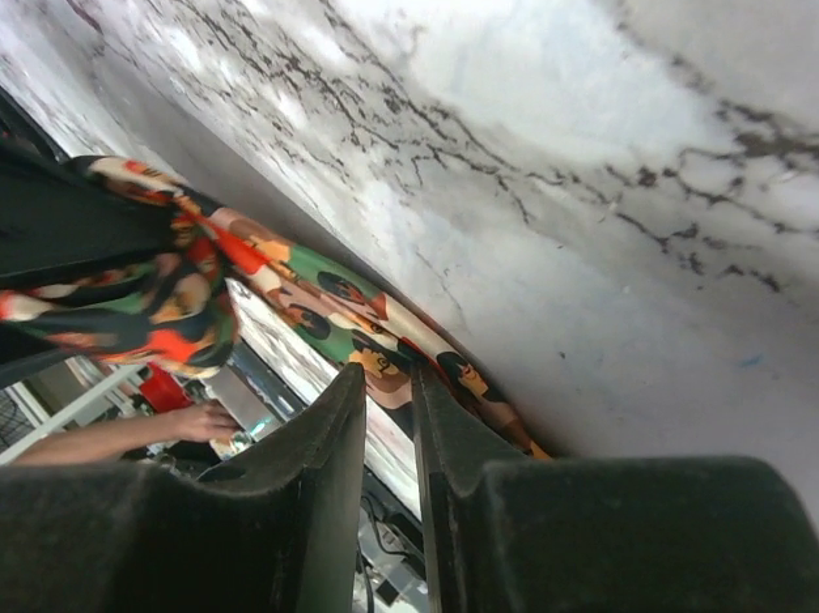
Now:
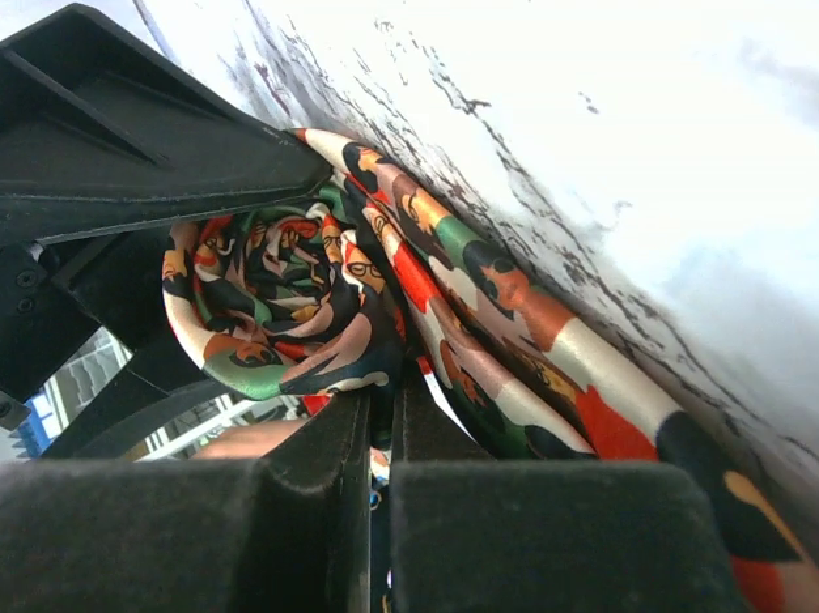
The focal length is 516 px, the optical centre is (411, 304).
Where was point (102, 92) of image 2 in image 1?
out of view
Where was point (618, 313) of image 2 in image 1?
[425, 126]
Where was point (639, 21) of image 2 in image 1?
out of view
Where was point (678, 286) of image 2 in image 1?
[458, 84]
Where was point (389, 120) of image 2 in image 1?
[223, 8]
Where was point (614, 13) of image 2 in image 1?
out of view
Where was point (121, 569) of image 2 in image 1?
on the gripper
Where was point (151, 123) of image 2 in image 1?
out of view
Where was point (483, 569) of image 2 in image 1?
on the gripper
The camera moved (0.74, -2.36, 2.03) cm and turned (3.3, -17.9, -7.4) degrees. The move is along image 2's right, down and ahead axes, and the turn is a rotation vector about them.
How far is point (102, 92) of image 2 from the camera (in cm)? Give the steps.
Match in image 1: out of view, so can't triangulate
Depth by eye ≈ 13.6 cm
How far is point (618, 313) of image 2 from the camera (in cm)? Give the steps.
Match in image 1: (425, 126)
Lens distortion: small
Corrected for the turn = (425, 126) rotated by (-3.3, 17.9, 7.4) degrees = (614, 162)
Disparity in y = 162 − 313 = -151 px
Pixels from centre = 162 − 304 = -142 px
Depth = (focal length × move down − pixels from centre × move ahead) / disparity = (516 × (-2.36) − (-142) × 2.03) / (-151) = (-1217.76 − (-288.26)) / (-151) = -929.5 / (-151) = 6.2 cm
